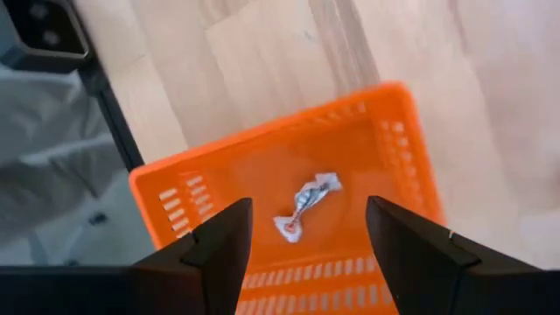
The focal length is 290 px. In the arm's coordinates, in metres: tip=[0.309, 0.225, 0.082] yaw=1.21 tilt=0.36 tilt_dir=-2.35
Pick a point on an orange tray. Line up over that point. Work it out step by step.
Orange tray: pixel (353, 136)
Where the gripper would land: (338, 163)
Error right in the image ≈ 0.007 m
Error up in the image ≈ 0.018 m
Image right, in the arm's axes = (cos(yaw), sin(yaw)) = (cos(1.21), sin(1.21)) = (0.353, 0.936)
Image up, in the arm's axes = (-sin(yaw), cos(yaw)) = (-0.936, 0.353)
Move = error right × image right + error up × image up = 0.007 × (0.353, 0.936) + 0.018 × (-0.936, 0.353) = (-0.014, 0.013) m
New position = tip + move = (0.309, 0.225) + (-0.014, 0.013) = (0.295, 0.238) m
Length of the move = √((-0.014)² + 0.013²) = 0.019 m
Lined up before moving (within 0.02 m)? 0.019 < 0.02, so yes
